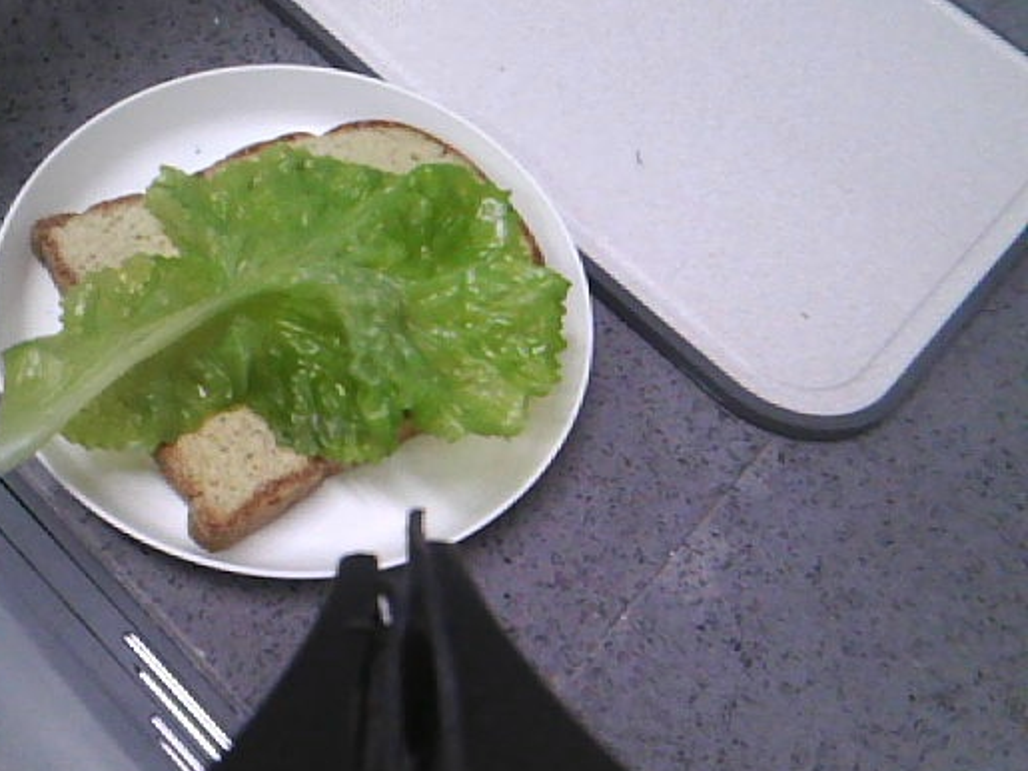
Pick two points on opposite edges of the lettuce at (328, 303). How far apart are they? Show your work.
Physical size ≈ 14.1 cm
Edge pixels: (62, 311), (563, 297)
Apparent size = √((563 − 62)² + (311 − 297)²) = 501 px
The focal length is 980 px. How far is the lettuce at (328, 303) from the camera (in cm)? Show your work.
Distance from the camera = focal length × physical size ÷ apparent size = 980 × 14.1 ÷ 501 = 27.6 cm
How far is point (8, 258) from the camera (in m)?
0.298
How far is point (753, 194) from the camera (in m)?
0.370
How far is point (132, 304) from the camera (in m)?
0.270
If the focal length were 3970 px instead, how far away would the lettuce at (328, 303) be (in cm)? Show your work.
Distance from the camera = focal length × physical size ÷ apparent size = 3970 × 14.1 ÷ 501 = 111.7 cm
